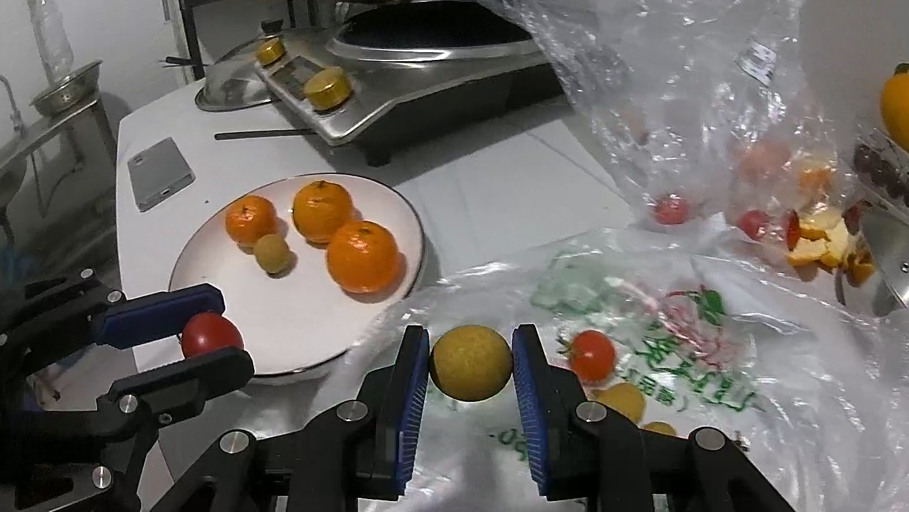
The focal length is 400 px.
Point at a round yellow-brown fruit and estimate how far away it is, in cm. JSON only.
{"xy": [471, 362], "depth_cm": 11.0}
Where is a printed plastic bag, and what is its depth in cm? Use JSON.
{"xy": [699, 338], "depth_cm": 19.3}
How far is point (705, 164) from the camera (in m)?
0.252
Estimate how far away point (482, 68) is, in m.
0.337
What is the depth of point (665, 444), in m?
0.068
